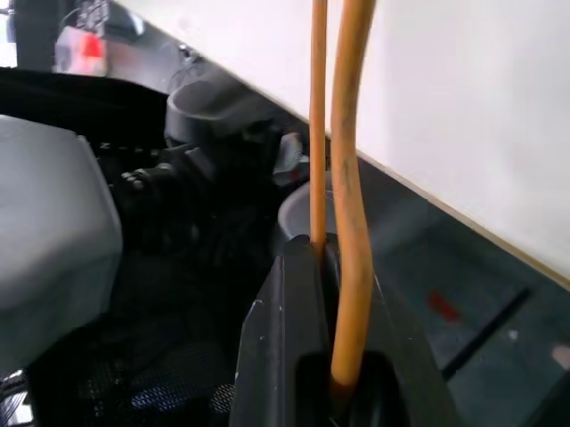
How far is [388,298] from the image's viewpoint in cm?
6.7

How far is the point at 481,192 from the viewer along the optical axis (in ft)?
0.484

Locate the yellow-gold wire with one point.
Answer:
(343, 178)

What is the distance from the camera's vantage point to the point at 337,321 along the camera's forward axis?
0.198 ft

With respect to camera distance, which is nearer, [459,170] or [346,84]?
[346,84]

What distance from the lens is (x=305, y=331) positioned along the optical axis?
2.38 inches

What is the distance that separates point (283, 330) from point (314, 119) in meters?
0.050

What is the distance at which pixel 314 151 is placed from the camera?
8.8 centimetres

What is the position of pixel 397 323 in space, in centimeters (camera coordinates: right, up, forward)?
(2.1, -2.0, 6.3)

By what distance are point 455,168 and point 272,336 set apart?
0.127 m

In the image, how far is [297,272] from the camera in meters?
0.073

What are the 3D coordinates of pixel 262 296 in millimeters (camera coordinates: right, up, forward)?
(-4, -16, 70)

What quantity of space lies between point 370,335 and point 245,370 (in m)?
0.022

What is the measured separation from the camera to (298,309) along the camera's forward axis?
65mm

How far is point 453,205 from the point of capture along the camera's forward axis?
6.15 inches

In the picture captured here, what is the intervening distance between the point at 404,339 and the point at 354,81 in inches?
1.75
